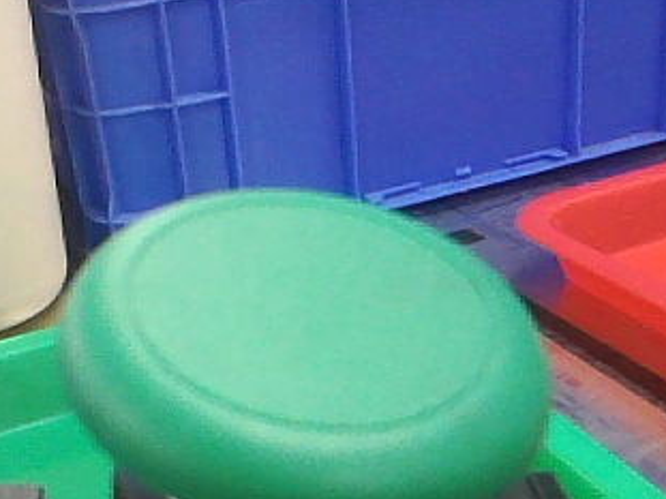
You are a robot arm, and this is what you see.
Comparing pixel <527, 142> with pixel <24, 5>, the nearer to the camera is pixel <24, 5>.
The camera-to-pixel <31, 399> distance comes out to 40.6 centimeters.
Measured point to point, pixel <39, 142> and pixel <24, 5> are 6.0 centimeters apart.
